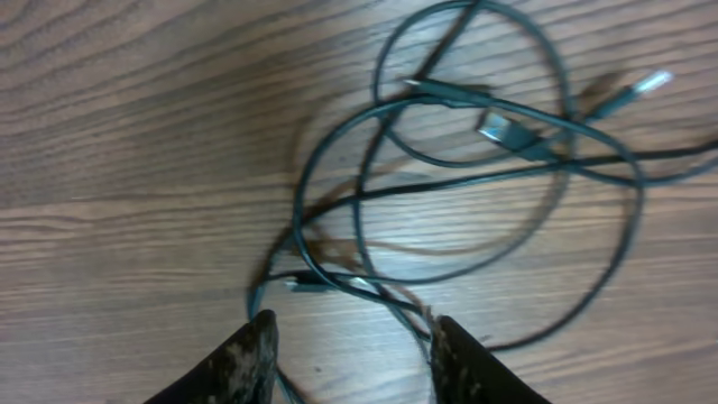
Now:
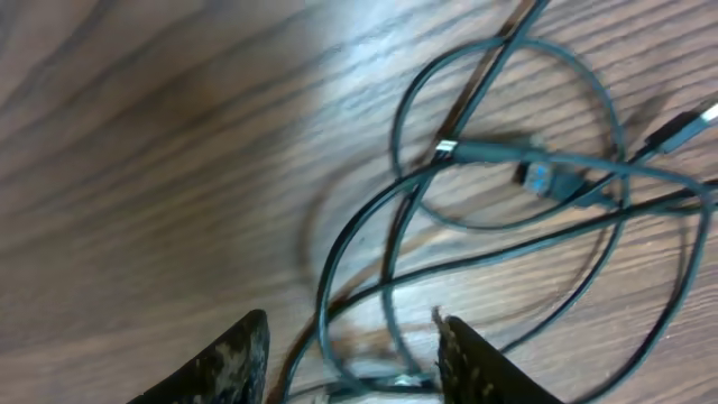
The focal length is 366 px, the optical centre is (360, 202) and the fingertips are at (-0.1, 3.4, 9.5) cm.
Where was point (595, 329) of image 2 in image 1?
[538, 278]
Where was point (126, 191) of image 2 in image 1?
[163, 85]
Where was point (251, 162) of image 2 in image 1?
[260, 77]
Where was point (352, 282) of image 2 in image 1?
[330, 194]
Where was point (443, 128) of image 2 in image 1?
[418, 73]
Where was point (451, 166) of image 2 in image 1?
[419, 102]
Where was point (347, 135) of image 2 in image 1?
[338, 67]
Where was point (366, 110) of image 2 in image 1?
[356, 48]
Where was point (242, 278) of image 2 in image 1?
[241, 174]
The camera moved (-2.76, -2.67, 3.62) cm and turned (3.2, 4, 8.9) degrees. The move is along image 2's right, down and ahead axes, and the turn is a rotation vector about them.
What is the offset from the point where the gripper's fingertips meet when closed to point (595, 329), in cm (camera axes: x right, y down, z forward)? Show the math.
In image 1: (538, 278)
Lens distortion: small
Corrected for the turn = (538, 278) rotated by (-3.2, -4, -8.9) degrees = (520, 271)
Shift in x = 520 - 595 = -75 px
Pixels from centre = 520 - 360 = 160 px
Depth = (focal length * move right - pixels from centre * move ahead) / shift = (366 * (-2.76) - 160 * 3.62) / (-75) = (-1010.16 - 579.2) / (-75) = -1589.36 / (-75) = 21.2 cm
Right of the camera: about 13.8 cm
Down from the camera: about 7.4 cm
From the fingertips = (right, down, depth) - fingertips = (13.8, 7.4, 21.2) - (-0.1, 3.4, 9.5) = (13.9, 4.0, 11.7) cm
Would closing now pinch that exact spot? no
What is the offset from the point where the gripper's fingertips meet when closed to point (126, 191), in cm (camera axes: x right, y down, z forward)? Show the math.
In image 1: (163, 85)
Lens distortion: small
Corrected for the turn = (163, 85) rotated by (-3.2, -4, -8.9) degrees = (117, 137)
Shift in y = 137 - 191 = -54 px
Pixels from centre = 137 - 202 = -65 px
Depth = (focal length * move down - pixels from centre * move ahead) / shift = (366 * (-2.67) - (-65) * 3.62) / (-54) = (-977.22 - (-235.3)) / (-54) = -741.92 / (-54) = 13.7 cm
Right of the camera = (x - centre x) * depth / focal length = (126 - 360) * 13.7 / 366 = -8.8 cm
Down from the camera = (y - centre y) * depth / focal length = (191 - 202) * 13.7 / 366 = -0.4 cm
From the fingertips = (right, down, depth) - fingertips = (-8.8, -0.4, 13.7) - (-0.1, 3.4, 9.5) = (-8.7, -3.8, 4.2) cm
Would closing now pinch that exact spot? no
